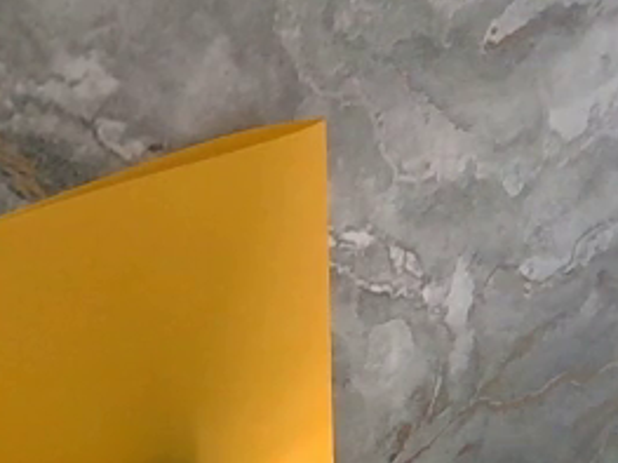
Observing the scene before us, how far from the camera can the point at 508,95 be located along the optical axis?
12.0 cm

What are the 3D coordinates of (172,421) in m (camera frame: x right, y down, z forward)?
(-0.014, 0.019, 0.091)

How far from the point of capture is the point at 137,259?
8.2 cm

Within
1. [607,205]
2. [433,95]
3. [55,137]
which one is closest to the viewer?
[55,137]

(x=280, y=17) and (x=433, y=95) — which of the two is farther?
(x=433, y=95)

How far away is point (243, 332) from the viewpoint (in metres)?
0.095

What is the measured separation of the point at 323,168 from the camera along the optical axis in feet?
0.318

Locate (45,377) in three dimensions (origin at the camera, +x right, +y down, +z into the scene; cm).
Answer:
(-2.3, 1.3, 7.8)

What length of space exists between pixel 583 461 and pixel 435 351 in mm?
56

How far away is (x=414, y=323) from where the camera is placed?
0.119 metres

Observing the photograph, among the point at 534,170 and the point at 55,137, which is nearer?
the point at 55,137

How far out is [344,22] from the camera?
3.73 inches

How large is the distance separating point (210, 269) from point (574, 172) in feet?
0.222

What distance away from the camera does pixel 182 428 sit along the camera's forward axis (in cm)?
9.2

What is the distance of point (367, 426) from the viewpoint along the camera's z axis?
117 millimetres

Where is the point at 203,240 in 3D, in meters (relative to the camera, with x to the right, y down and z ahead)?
(-0.010, 0.001, 0.087)

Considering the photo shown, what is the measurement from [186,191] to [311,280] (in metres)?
0.022

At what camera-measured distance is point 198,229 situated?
86 millimetres

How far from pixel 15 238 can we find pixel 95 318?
0.038 feet

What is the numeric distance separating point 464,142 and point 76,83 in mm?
56

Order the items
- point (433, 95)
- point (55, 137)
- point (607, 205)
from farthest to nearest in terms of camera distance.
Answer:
point (607, 205)
point (433, 95)
point (55, 137)

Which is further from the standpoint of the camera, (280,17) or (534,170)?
(534,170)

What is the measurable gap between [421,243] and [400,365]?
0.052ft
